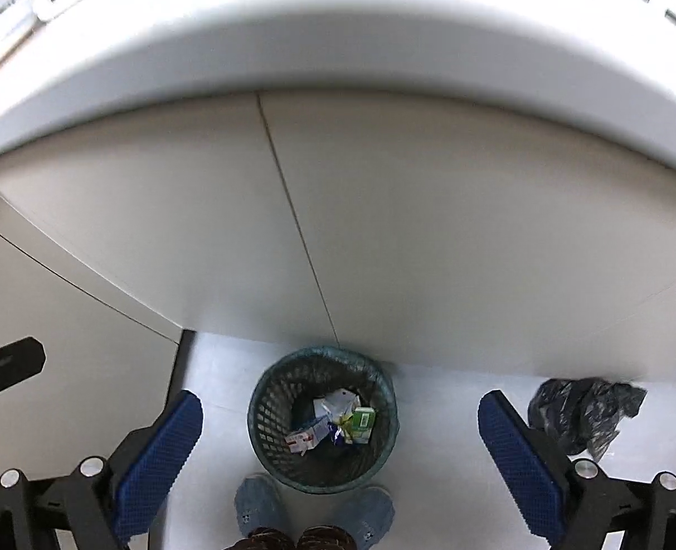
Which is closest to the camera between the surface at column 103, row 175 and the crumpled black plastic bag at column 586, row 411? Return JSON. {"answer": "surface at column 103, row 175"}
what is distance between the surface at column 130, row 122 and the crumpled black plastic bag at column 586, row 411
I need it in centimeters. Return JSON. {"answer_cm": 91.9}
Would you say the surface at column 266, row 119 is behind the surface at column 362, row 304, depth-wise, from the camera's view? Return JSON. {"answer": false}
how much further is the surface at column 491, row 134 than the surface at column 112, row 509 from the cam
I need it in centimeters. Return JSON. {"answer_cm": 10.2}
